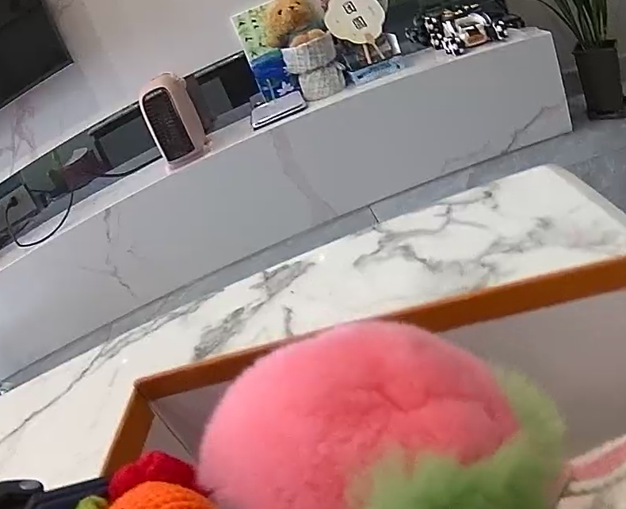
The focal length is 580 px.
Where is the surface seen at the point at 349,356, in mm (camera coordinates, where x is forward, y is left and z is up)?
(110, -7, -19)

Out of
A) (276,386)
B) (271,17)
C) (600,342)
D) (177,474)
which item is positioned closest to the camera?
(276,386)

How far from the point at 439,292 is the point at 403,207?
1110 millimetres

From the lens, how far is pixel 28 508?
0.15m

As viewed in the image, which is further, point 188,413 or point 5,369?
point 5,369

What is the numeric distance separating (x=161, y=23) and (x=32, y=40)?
1.189ft

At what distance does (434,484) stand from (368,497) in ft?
0.04

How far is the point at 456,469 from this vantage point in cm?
8.4

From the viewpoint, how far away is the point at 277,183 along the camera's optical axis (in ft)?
4.99

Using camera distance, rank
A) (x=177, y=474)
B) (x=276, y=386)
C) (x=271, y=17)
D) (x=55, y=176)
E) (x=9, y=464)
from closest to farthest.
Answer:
1. (x=276, y=386)
2. (x=177, y=474)
3. (x=9, y=464)
4. (x=271, y=17)
5. (x=55, y=176)

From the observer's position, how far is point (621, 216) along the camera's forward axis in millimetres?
411

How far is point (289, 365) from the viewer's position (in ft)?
0.37

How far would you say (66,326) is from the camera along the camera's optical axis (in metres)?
1.61

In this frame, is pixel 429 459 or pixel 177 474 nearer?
pixel 429 459

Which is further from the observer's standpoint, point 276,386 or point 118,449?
point 118,449

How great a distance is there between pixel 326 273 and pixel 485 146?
1.18 m

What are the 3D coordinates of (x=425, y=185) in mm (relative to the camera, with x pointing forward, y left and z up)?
(1555, -293, 186)

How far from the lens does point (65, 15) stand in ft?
4.92

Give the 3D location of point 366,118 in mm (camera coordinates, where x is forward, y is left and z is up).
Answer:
(1473, -127, 345)

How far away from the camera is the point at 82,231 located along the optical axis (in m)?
1.50

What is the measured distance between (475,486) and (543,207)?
412 mm

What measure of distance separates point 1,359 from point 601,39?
1979 mm

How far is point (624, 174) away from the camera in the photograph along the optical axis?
4.120ft
